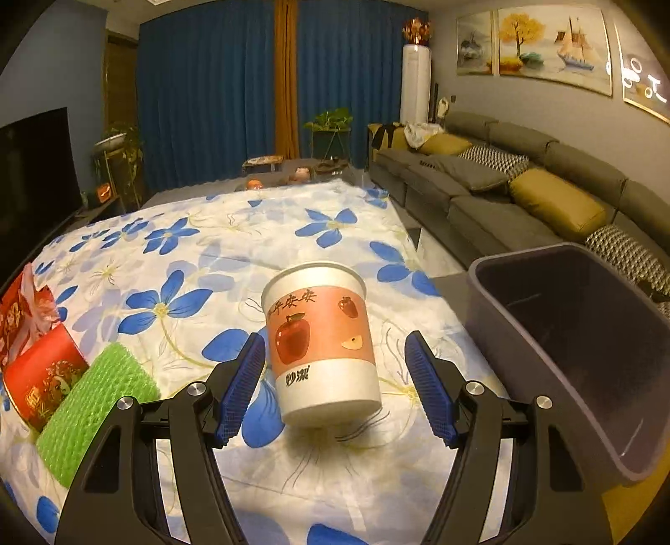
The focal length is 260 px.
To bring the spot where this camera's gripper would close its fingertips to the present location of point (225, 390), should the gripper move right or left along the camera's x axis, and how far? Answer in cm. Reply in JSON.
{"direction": "left", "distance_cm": 3.7}

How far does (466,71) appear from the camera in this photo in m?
1.844

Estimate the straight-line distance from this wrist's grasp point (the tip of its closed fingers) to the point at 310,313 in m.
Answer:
0.021

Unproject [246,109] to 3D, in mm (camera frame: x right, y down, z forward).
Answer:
(-1007, -1896, 2424)

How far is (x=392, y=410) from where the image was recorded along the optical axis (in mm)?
145

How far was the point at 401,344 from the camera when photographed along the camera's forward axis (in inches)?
7.43

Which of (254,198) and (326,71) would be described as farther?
(326,71)

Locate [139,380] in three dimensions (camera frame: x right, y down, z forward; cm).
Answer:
(-13.3, 7.2, 12.9)

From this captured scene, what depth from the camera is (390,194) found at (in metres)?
2.186

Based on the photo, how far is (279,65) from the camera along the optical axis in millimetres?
2191

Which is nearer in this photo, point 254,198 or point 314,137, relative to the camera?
point 254,198

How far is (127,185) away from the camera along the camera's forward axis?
5.326 ft

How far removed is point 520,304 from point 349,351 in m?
0.232

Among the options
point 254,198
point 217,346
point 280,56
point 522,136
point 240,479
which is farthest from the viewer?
point 280,56

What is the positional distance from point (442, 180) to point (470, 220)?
0.465 m

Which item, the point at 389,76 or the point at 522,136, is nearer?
the point at 522,136

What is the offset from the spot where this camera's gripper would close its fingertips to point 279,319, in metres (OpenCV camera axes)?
(-0.031, -0.012, 0.008)

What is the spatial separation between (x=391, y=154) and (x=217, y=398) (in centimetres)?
240.6

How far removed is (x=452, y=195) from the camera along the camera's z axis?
1.335 meters

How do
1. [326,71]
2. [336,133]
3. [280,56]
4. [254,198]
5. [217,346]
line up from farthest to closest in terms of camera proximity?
[326,71] > [280,56] > [336,133] > [254,198] > [217,346]

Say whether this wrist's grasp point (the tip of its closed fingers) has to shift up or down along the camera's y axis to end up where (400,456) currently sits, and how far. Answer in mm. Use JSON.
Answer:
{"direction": "down", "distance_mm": 69}

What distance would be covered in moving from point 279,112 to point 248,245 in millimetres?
2945

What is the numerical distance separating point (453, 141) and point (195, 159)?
111.38 inches

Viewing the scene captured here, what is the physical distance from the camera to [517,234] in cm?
95.7

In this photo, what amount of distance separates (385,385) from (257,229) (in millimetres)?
261

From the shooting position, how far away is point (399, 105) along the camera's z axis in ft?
8.921

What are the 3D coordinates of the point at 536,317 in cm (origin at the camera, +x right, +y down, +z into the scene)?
(25.9, 5.5, 25.1)
